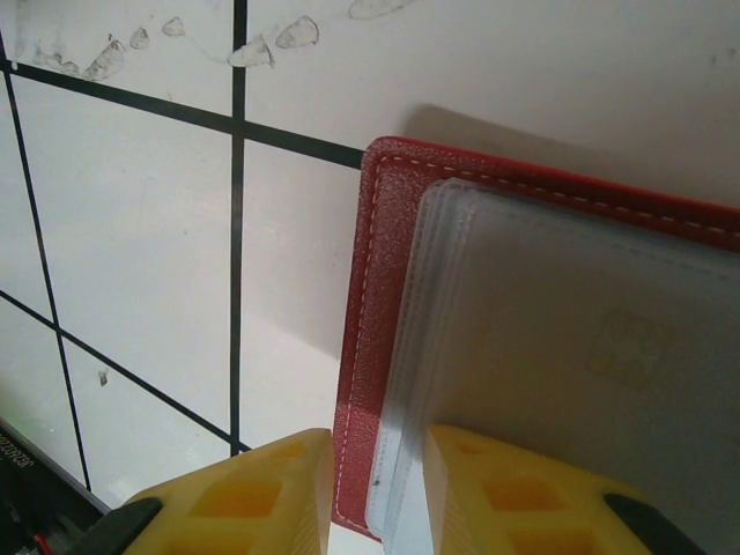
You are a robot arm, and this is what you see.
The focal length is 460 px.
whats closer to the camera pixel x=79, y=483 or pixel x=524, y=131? pixel x=524, y=131
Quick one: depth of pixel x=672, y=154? roughly 6.6 cm
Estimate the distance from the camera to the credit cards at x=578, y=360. roughly 7.1 cm
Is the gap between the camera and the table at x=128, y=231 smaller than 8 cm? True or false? false
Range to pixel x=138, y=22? roughly 11.0 cm
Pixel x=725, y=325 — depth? roughly 6.0 cm
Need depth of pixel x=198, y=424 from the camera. roughly 15.7 cm
